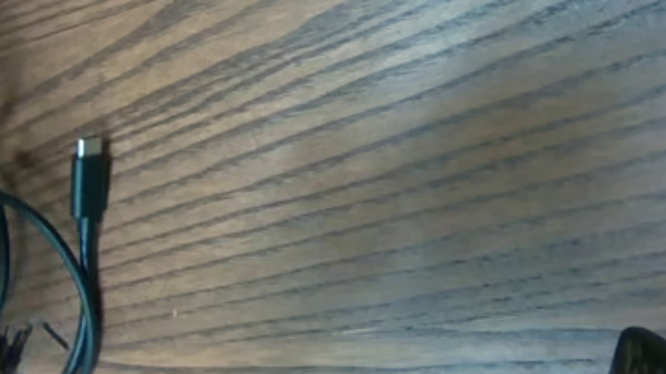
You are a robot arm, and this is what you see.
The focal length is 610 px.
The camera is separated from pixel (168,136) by 20.7 centimetres.
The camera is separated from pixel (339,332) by 20.1 centimetres.
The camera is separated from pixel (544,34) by 16.4 centimetres.
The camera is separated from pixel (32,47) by 21.9 centimetres.
